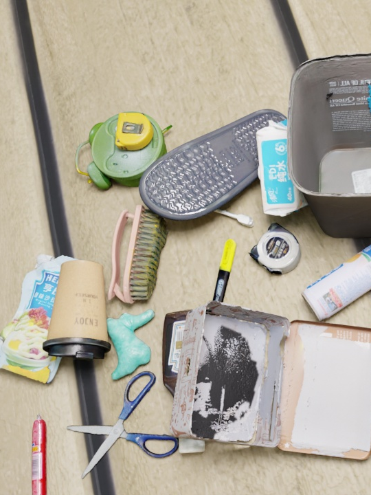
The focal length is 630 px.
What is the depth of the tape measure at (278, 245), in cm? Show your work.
Edge pixels: (261, 236), (297, 265)
True span parallel to the image plane ≈ 6.8 cm
Span in the image = √((297 - 261)² + (265 - 236)²) = 46 px
Depth = focal length · true span / span in the image = 630 · 6.8 / 46 = 93.1 cm
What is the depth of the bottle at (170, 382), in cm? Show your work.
Edge pixels: (172, 312), (188, 453)
True span parallel to the image plane ≈ 20.0 cm
Span in the image = √((188 - 172)² + (453 - 312)²) = 142 px
Depth = focal length · true span / span in the image = 630 · 20.0 / 142 = 88.7 cm
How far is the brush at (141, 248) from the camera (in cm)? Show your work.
Edge pixels: (147, 208), (124, 303)
True span parallel to the image plane ≈ 14.6 cm
Span in the image = √((147 - 124)² + (303 - 208)²) = 98 px
Depth = focal length · true span / span in the image = 630 · 14.6 / 98 = 93.9 cm
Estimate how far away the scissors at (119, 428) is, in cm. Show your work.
Edge pixels: (82, 475), (178, 446)
True span parallel to the image plane ≈ 14.3 cm
Span in the image = √((178 - 82)² + (475 - 446)²) = 100 px
Depth = focal length · true span / span in the image = 630 · 14.3 / 100 = 90.1 cm
